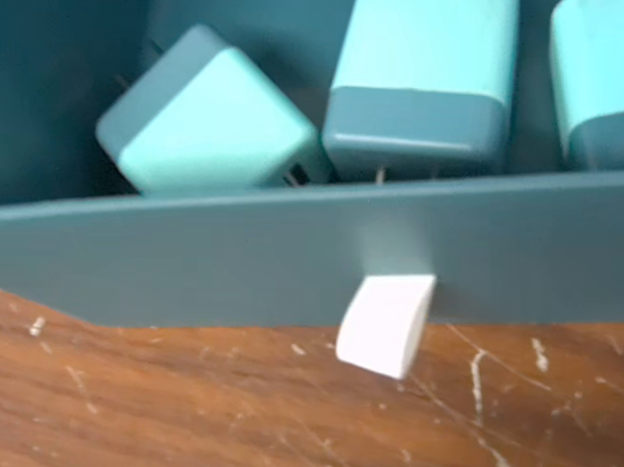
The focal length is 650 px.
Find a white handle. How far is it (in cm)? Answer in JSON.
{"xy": [383, 325], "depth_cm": 12.3}
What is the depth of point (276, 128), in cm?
15.9
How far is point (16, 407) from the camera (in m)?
0.18
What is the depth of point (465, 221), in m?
0.11
